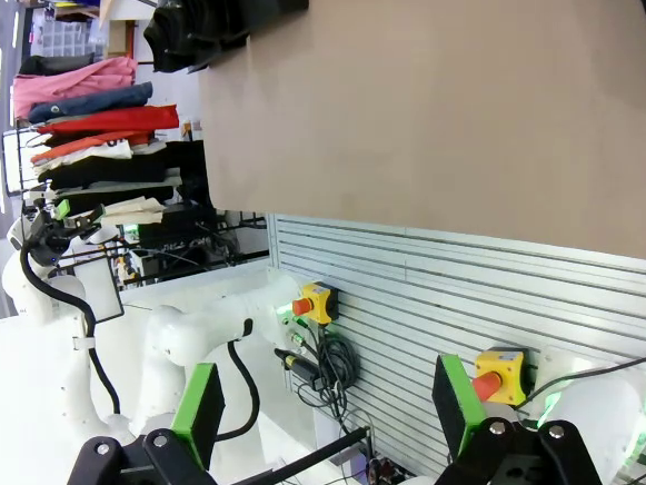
Quick one: depth of the point at <330, 449>?
(A) 0.176 m
(B) 0.685 m
(C) 0.435 m
(D) 0.277 m
-> B
what depth is the point at <61, 30> at
(A) 4.687 m
(B) 2.764 m
(C) 1.630 m
(D) 0.961 m
-> A
Need the farther of the point at <123, 454> and the point at <351, 300> from the camera.
(A) the point at <123, 454>
(B) the point at <351, 300>
-> B
The point at <487, 250> is how far from the point at <330, 449>?
(A) 0.981 m
(B) 0.456 m
(C) 2.114 m
-> B
For this image, is the point at <632, 342> less than 0.2 m away from the camera?
(A) No
(B) Yes
-> A
Is the point at <464, 148> in excess of 1 m from the lens?
(A) No
(B) Yes
-> A
Please report the distance between the lens and the point at <487, 250>.
(A) 0.607 m
(B) 0.348 m
-> A
